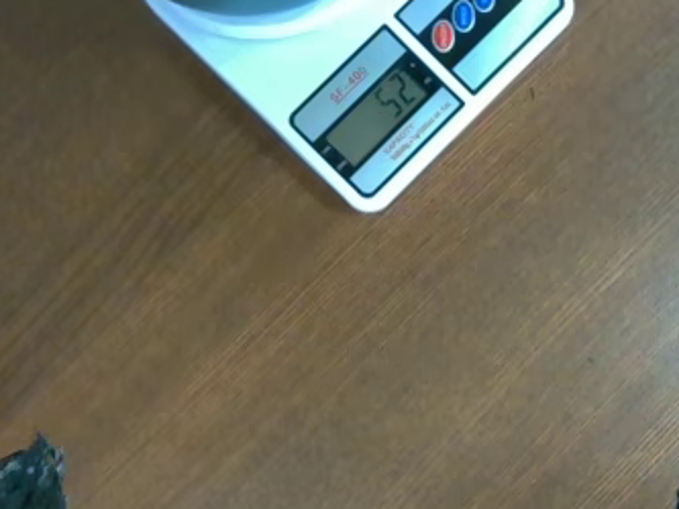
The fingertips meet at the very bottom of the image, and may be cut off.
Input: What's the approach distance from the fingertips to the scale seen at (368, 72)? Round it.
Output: 26 cm
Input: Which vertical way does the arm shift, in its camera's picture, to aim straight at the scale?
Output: up
